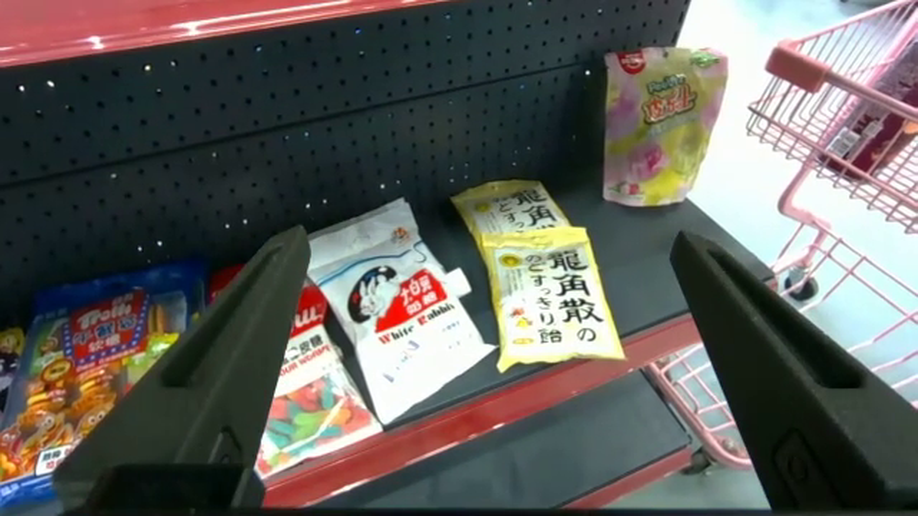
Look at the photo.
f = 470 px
If the robot exchanged the positions of the cart and the yellow pouch, would the yellow pouch appear on the right or left of the cart?

Right.

Turned a quarter turn clockwise, would the cart sit above the yellow pouch in the picture?

No.

If the image is revealed gradually from the bottom up, which of the cart or the yellow pouch appears last?

The cart.

